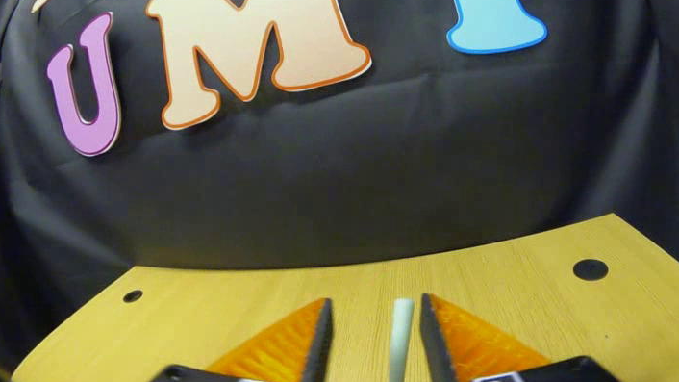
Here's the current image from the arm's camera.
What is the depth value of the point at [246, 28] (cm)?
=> It's roughly 42.4 cm from the lens.
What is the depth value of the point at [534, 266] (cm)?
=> It's roughly 37.5 cm from the lens.
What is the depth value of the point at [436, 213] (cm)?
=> It's roughly 49.2 cm from the lens.
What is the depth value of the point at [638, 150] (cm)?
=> It's roughly 39.5 cm from the lens.
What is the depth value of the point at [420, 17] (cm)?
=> It's roughly 39.9 cm from the lens.
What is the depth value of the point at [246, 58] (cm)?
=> It's roughly 44.2 cm from the lens.
